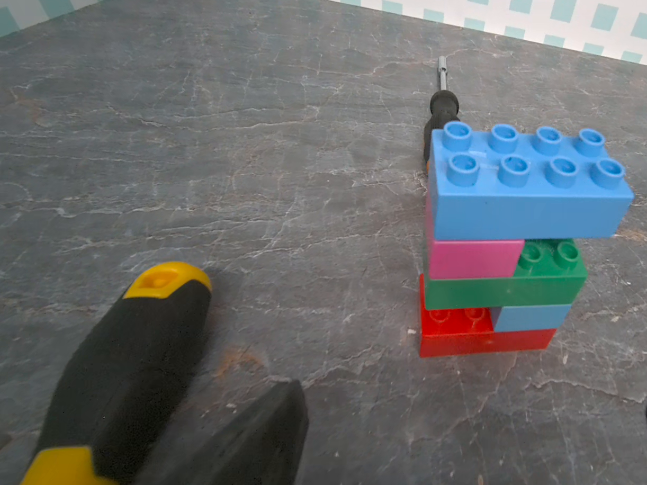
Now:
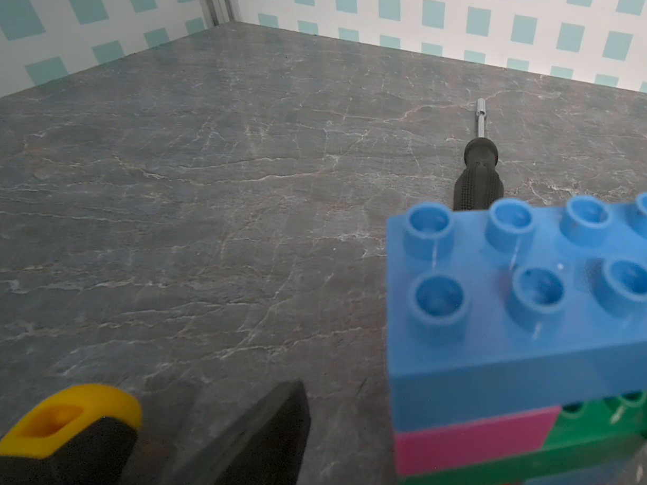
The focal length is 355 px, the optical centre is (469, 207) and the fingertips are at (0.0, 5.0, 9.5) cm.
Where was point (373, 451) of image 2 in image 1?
[378, 307]
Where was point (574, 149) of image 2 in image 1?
[523, 101]
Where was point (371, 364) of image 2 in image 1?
[369, 257]
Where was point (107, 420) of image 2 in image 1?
[195, 281]
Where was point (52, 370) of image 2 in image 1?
[120, 268]
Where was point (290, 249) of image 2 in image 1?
[291, 181]
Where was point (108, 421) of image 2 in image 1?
[195, 282]
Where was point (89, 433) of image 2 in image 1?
[186, 288]
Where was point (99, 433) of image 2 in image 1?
[191, 289]
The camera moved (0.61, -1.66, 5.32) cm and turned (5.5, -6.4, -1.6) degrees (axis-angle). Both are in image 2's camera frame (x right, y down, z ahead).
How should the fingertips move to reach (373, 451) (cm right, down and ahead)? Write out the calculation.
In image 1: (378, 307)
Lens distortion: small
Corrected for the turn = (378, 307) rotated by (-5.5, 6.4, 1.6) degrees = (414, 340)
Parallax in y = 340 - 451 = -111 px
Pixels from centre = 340 - 207 = 133 px
Depth = (focal length * move down - pixels from centre * move ahead) / parallax = (355 * (-1.66) - 133 * 5.32) / (-111) = (-589.3 - 707.56) / (-111) = -1296.86 / (-111) = 11.7 cm
Right of the camera ~ -3.2 cm
Down from the camera ~ 7.6 cm
From the fingertips = (right, down, depth) - fingertips = (-3.2, 7.6, 11.7) - (0.0, 5.0, 9.5) = (-3.2, 2.6, 2.2) cm
Would closing now pinch that exact spot? no
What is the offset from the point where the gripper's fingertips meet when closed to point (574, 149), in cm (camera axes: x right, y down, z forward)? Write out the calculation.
In image 1: (523, 101)
Lens distortion: small, but non-square pixels can throw off triangulation
Depth ~ 31.0 cm
Right of the camera ~ 9.1 cm
Down from the camera ~ -4.8 cm
From the fingertips = (right, down, depth) - fingertips = (9.1, -4.8, 31.0) - (0.0, 5.0, 9.5) = (9.1, -9.8, 21.5) cm
Would closing now pinch that exact spot? no
